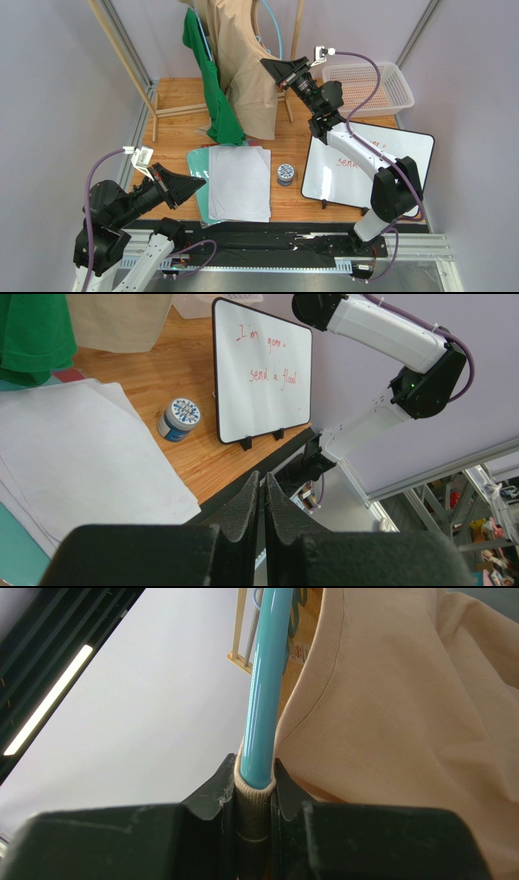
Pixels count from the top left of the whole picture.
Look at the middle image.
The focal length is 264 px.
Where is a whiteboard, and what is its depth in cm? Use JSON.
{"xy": [262, 373], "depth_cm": 65.0}
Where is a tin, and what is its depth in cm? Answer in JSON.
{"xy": [179, 419], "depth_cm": 48.7}
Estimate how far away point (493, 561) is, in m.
3.47
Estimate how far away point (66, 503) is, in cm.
34.8
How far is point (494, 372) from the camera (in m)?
0.65
